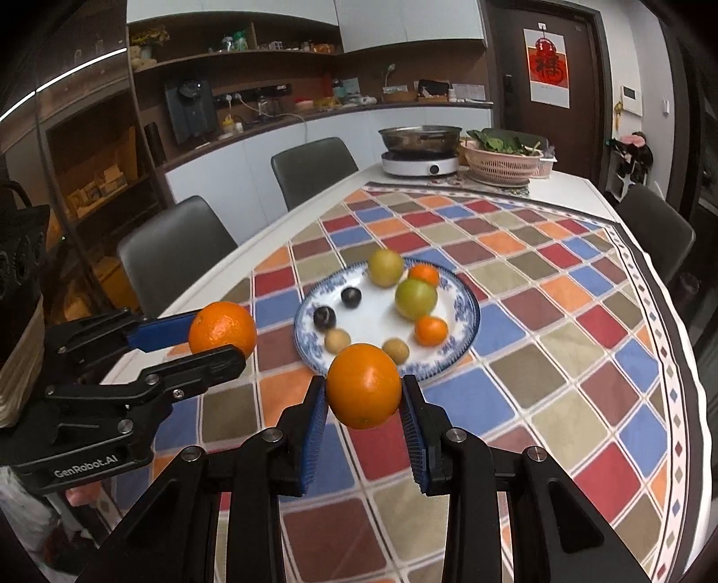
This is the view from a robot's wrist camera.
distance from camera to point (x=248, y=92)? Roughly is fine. About 46 in
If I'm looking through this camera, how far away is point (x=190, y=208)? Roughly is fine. About 29 in
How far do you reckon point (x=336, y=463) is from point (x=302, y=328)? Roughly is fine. About 6 in
